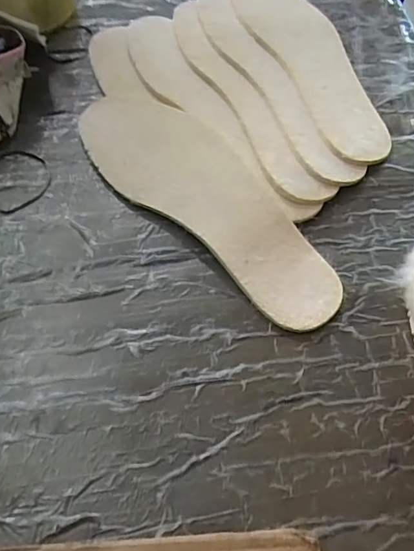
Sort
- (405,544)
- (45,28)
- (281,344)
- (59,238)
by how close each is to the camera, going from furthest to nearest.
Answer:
(45,28) → (59,238) → (281,344) → (405,544)

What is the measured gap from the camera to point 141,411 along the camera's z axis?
0.33m

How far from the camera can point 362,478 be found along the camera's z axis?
1.016 ft

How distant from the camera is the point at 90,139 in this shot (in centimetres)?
43.0

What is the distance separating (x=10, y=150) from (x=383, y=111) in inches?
13.47

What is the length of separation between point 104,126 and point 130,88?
0.05m

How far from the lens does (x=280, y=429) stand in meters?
0.32

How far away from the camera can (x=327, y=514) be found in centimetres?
30.0

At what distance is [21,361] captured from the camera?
344mm

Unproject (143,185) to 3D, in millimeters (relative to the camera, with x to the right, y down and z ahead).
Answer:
(-52, -74, 403)

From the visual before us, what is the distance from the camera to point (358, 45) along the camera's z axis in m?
0.51

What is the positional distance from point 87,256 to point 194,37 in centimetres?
24.7

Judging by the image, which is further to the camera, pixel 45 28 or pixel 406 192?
pixel 45 28

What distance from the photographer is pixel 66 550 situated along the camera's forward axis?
27.5cm

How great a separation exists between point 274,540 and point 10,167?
0.35 meters

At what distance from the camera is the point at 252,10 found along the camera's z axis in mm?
486

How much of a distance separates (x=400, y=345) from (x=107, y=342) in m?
0.21

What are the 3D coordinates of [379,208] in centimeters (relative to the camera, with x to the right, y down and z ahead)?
(14.6, -5.6, 41.0)

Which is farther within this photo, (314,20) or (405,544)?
(314,20)

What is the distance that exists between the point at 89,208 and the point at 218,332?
0.15 metres

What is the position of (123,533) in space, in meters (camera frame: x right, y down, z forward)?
(-0.049, 0.153, 0.295)

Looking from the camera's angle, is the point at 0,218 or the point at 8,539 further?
the point at 0,218

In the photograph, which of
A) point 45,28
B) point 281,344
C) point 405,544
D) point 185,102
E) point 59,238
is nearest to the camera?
point 405,544
